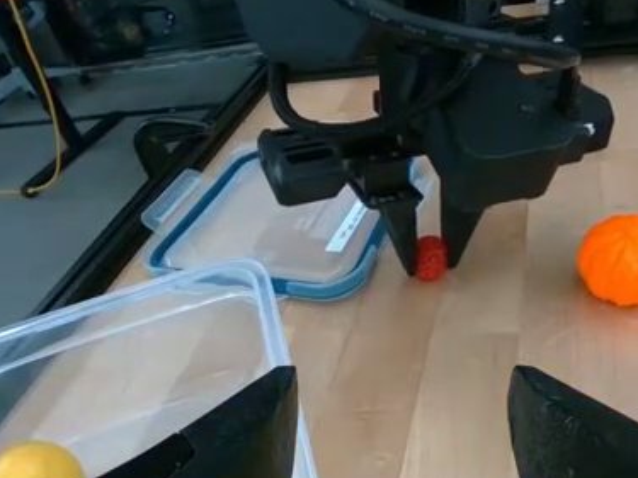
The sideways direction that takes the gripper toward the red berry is right.
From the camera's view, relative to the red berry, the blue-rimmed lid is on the left.
